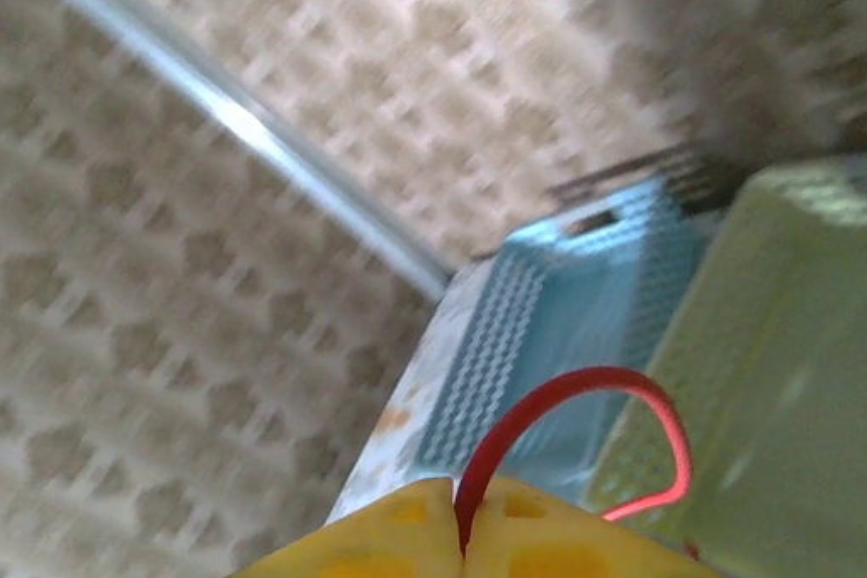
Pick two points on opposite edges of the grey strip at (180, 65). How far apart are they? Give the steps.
True size ~ 5.7 cm
Edge pixels: (168, 81), (196, 47)
Apparent size = sqrt((196 - 168)**2 + (81 - 47)**2) = 44 px
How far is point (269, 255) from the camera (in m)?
0.898
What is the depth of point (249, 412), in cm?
85.3
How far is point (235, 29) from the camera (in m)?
0.776
